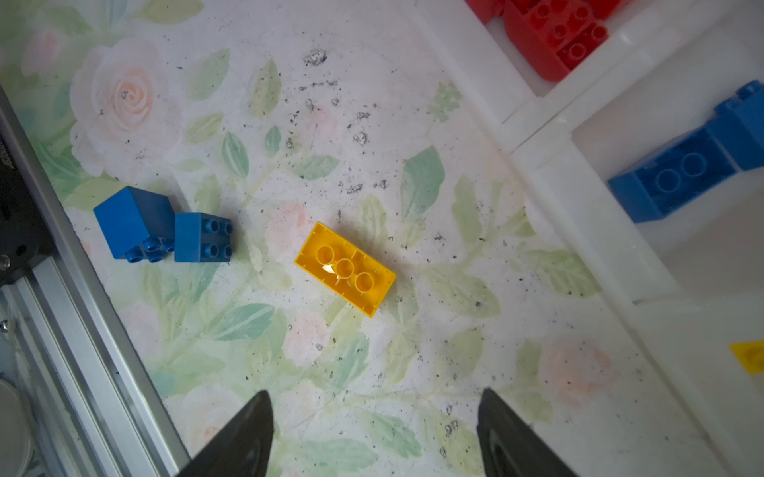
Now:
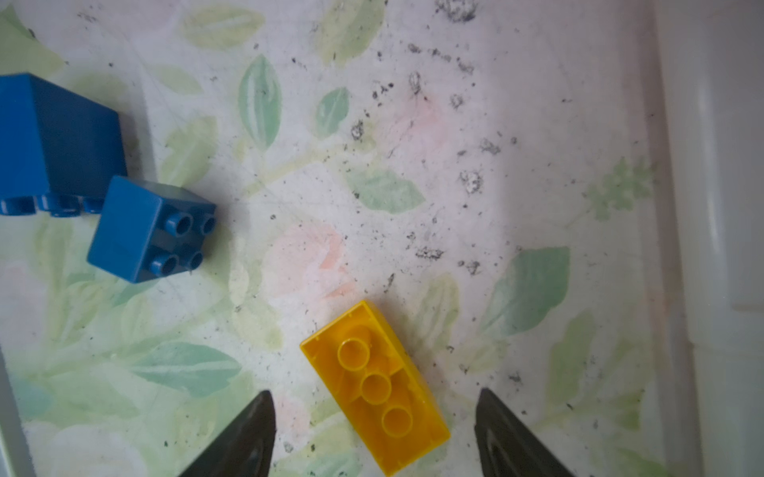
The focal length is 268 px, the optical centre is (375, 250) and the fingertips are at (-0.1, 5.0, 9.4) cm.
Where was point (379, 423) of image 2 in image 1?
[356, 289]
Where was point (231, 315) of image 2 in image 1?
[258, 278]
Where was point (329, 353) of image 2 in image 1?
[312, 259]
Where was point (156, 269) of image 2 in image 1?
[208, 253]
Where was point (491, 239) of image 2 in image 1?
[386, 163]
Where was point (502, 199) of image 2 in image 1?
[382, 138]
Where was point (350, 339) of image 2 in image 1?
[320, 246]
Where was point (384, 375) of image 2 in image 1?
[346, 258]
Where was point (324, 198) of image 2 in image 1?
[285, 187]
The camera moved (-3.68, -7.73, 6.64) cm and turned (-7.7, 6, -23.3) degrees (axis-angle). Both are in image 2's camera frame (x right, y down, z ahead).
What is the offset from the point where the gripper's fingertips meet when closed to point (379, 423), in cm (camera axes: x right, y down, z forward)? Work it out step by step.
Same point in image 1: (356, 289)
Lens distortion: small
With the camera's turn undone = (356, 289) rotated by (7.7, -6, 23.3) degrees = (322, 238)
Shift in y = 238 - 423 = -185 px
Pixels from centre = 238 - 250 = -12 px
Depth = (focal length · move down - pixels from centre · move ahead) / shift = (268 · (-7.73) - (-12) · 6.64) / (-185) = (-2071.64 - (-79.68)) / (-185) = -1991.96 / (-185) = 10.8 cm
Right of the camera ≈ 0.2 cm
Down from the camera ≈ 6.5 cm
From the fingertips = (right, down, depth) - fingertips = (0.2, 6.5, 10.8) - (-0.1, 5.0, 9.4) = (0.3, 1.5, 1.4) cm
Is that point where the fingertips would close? no
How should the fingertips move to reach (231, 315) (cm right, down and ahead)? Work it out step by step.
Same point in image 1: (258, 278)
Lens distortion: small
With the camera's turn undone = (258, 278) rotated by (7.7, -6, 23.3) degrees = (228, 186)
Shift in y = 186 - 315 = -129 px
Pixels from centre = 186 - 250 = -64 px
Depth = (focal length · move down - pixels from centre · move ahead) / shift = (268 · (-7.73) - (-64) · 6.64) / (-129) = (-2071.64 - (-424.96)) / (-129) = -1646.68 / (-129) = 12.8 cm
Right of the camera ≈ -6.9 cm
Down from the camera ≈ 2.8 cm
From the fingertips = (right, down, depth) - fingertips = (-6.9, 2.8, 12.8) - (-0.1, 5.0, 9.4) = (-6.8, -2.2, 3.4) cm
Is that point where the fingertips would close? no
